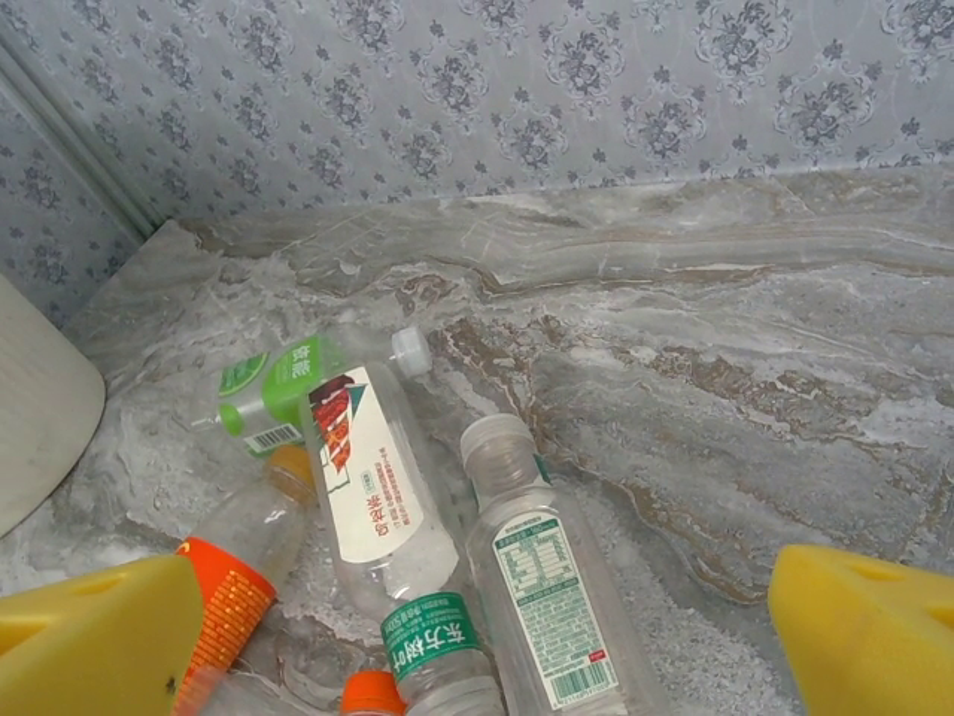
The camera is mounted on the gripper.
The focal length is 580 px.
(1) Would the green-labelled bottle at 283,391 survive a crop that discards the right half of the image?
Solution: yes
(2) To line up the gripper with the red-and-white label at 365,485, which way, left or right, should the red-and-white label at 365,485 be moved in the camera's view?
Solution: right
